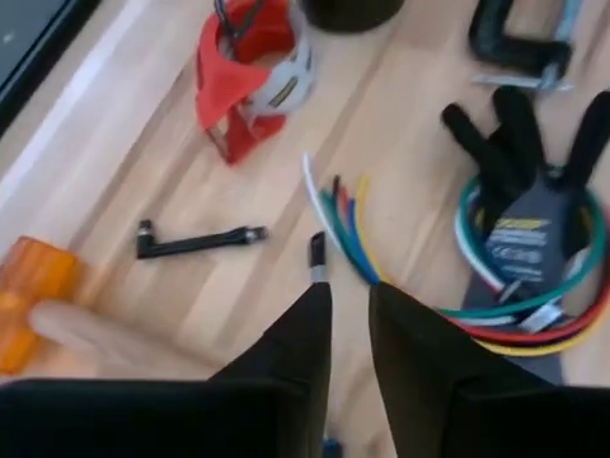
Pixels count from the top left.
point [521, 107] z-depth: 296 mm.
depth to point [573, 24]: 351 mm.
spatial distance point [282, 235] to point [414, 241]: 102 mm.
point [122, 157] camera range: 377 mm.
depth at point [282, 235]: 330 mm.
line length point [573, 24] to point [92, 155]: 443 mm.
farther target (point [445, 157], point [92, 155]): Point [92, 155].
